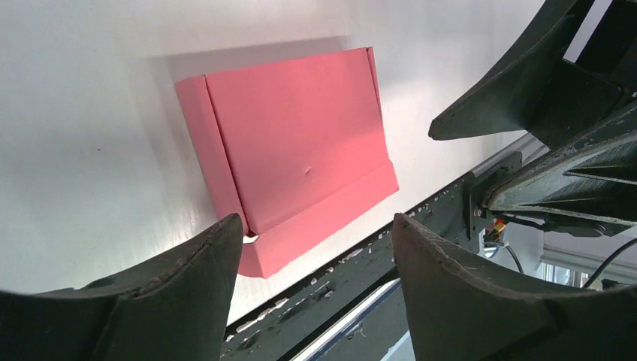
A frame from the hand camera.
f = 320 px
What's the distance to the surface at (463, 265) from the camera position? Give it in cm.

8.5 cm

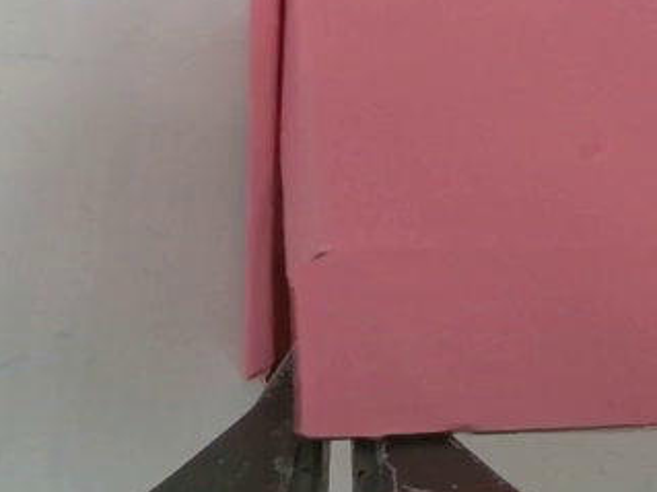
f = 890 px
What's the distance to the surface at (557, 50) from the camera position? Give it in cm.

14.5 cm

